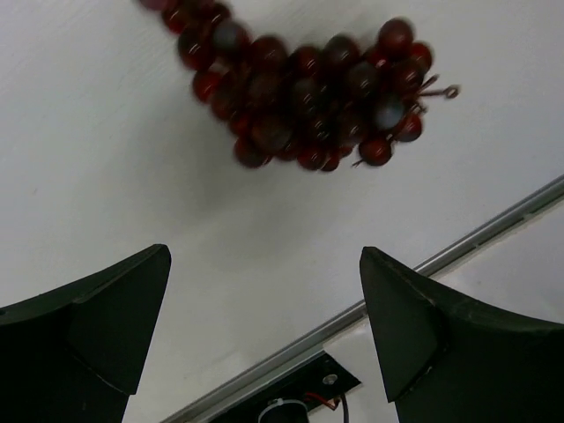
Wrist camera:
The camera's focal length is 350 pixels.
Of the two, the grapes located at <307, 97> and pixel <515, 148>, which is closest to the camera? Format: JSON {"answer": "grapes located at <307, 97>"}
